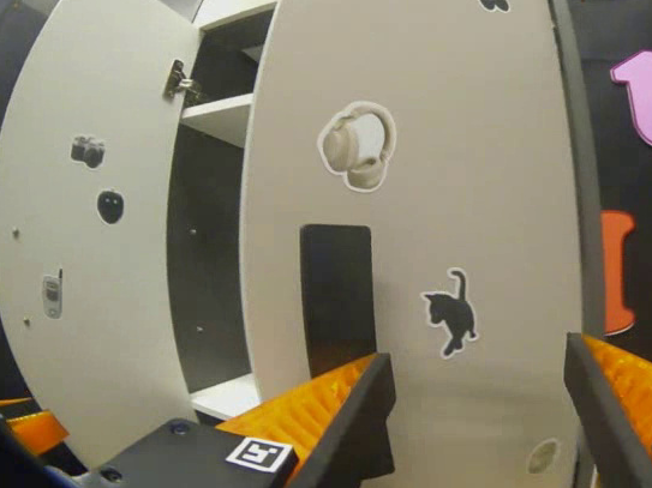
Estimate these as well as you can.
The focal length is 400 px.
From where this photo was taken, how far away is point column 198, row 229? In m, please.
0.562 m
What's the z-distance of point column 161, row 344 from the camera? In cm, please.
48.0 cm
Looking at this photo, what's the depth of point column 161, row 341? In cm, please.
48.0 cm
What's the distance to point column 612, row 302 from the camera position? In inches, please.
24.2 in
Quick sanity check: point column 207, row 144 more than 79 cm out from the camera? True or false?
false
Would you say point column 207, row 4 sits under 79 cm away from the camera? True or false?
true
